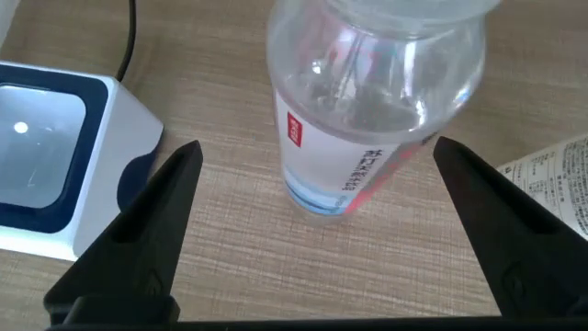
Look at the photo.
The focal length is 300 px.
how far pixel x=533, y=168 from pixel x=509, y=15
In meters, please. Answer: 0.187 m.
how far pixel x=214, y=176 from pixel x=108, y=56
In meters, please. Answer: 0.149 m.
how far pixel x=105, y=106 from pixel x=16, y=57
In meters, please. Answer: 0.168 m.
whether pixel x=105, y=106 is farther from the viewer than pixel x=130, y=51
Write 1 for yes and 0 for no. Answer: 0
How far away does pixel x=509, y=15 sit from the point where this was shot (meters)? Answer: 0.281 m.
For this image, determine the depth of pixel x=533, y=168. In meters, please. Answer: 0.177 m.
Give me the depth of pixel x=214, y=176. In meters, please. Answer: 0.227 m.
